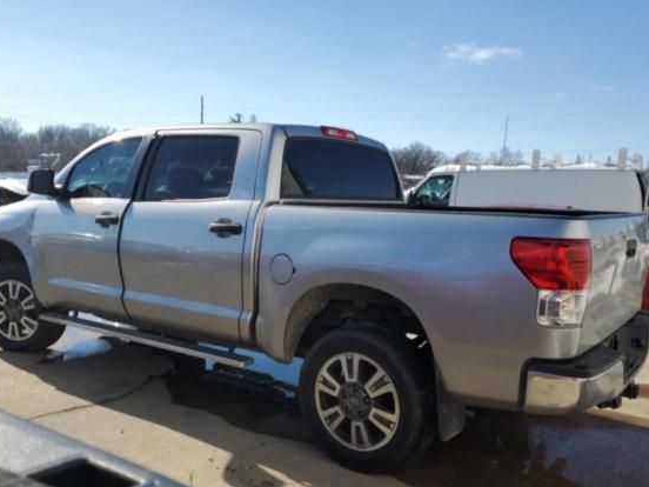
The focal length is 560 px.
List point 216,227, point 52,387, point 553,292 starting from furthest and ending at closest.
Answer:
1. point 52,387
2. point 216,227
3. point 553,292

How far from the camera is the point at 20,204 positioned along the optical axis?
16.3 feet

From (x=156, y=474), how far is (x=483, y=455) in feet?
8.33

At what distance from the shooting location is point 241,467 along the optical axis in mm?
3244

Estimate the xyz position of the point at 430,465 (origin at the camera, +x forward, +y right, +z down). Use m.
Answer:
(3.35, 0.64, 1.33)

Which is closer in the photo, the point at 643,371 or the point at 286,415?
the point at 286,415

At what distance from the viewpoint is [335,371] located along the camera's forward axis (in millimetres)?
3271

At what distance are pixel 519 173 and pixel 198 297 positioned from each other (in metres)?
8.64

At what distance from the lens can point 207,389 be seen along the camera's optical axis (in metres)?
4.49

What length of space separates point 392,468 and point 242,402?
1.51m

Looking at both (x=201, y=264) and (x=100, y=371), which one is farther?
(x=100, y=371)

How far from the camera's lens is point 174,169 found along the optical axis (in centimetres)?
414

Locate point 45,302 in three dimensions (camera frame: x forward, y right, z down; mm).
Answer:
(4764, -2367, 503)

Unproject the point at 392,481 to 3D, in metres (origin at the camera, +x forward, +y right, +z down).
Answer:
(3.13, 0.38, 1.34)

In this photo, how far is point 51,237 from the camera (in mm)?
4606

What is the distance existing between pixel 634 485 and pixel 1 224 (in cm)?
518

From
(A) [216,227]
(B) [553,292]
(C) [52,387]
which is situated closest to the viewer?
(B) [553,292]

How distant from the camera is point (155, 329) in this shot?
4.20 m

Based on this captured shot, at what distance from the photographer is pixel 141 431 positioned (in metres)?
3.69

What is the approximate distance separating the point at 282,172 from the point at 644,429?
10.1 ft

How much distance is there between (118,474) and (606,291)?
2444mm

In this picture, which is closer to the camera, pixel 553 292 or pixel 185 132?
pixel 553 292

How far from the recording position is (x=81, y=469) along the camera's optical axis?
1.56 m
